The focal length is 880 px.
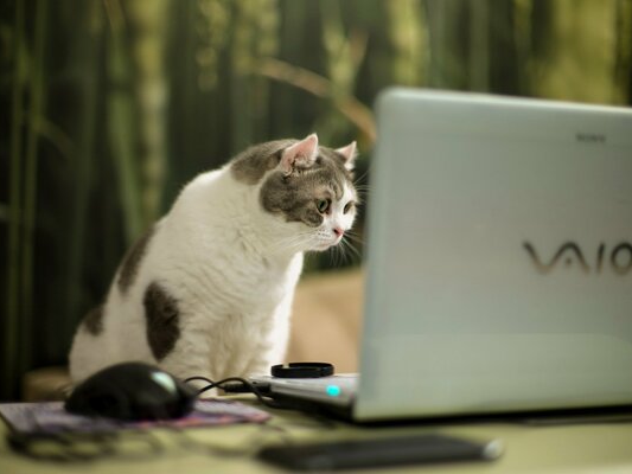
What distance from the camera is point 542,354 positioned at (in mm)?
876

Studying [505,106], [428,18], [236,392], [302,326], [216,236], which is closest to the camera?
[505,106]

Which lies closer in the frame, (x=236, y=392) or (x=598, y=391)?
(x=598, y=391)

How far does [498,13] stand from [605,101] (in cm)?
51

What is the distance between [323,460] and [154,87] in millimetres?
2075

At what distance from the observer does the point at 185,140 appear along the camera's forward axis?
8.65 ft

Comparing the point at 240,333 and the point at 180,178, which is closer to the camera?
the point at 240,333

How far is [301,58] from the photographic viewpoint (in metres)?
2.78

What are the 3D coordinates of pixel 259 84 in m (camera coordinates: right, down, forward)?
(-0.18, -0.47, 2.71)

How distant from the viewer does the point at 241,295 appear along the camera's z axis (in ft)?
4.84

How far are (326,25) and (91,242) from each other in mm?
1017

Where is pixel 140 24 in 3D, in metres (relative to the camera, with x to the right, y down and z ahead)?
(-0.51, -0.62, 2.55)

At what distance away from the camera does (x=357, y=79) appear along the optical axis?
9.41 feet

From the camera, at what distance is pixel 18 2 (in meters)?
2.41

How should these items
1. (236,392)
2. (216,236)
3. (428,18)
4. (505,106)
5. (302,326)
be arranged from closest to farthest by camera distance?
(505,106), (236,392), (216,236), (302,326), (428,18)

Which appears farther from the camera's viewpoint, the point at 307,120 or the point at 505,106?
the point at 307,120

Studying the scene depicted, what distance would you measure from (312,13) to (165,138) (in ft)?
2.07

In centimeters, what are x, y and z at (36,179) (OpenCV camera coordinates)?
(-79, -16, 246)

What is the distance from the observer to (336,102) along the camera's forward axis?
2830 millimetres

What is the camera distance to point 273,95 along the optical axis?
273cm

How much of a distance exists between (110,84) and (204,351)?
1319 mm

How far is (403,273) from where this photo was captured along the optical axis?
0.80m

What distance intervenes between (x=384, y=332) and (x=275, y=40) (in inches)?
81.5
